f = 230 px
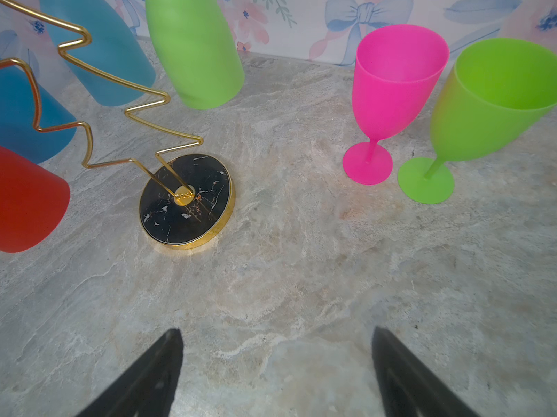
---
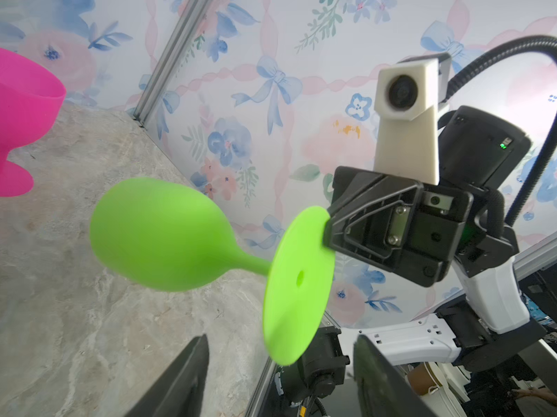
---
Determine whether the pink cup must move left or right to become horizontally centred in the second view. right
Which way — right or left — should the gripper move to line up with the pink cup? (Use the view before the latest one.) right
